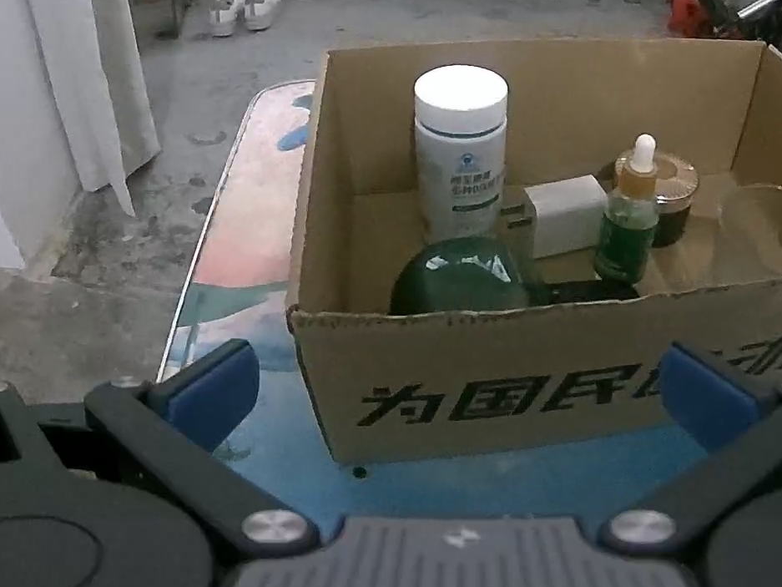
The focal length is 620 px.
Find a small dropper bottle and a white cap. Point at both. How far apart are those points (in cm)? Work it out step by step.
Small dropper bottle: pixel (632, 212), depth ≈ 34.5 cm
White cap: pixel (461, 98), depth ≈ 33.9 cm
Offset in the image plane ≈ 11.5 cm
Depth offset = 34.5 − 33.9 = 0.6 cm
Distance = √(offset in the image plane² + depth offset²) = √(11.5² + 0.6²) = 11.5 cm
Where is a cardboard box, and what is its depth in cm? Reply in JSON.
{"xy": [446, 382], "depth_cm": 24.9}
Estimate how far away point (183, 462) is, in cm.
7.2
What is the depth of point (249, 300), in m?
0.379
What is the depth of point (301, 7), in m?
2.116
